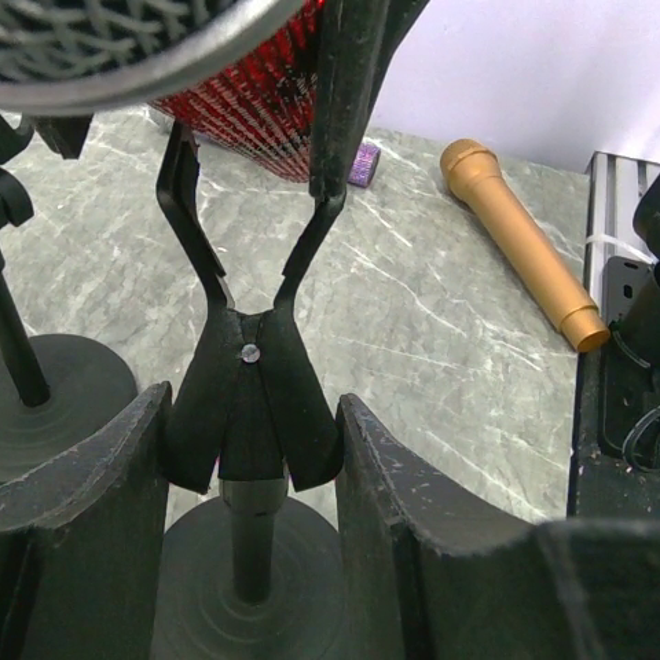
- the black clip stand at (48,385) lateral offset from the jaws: Left 13.5 centimetres.
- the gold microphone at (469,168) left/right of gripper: Right.
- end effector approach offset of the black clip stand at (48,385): 11.6 centimetres.
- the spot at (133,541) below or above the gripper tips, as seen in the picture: Below.
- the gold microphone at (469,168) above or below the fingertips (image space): Above.
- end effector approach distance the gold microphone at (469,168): 35.8 centimetres.
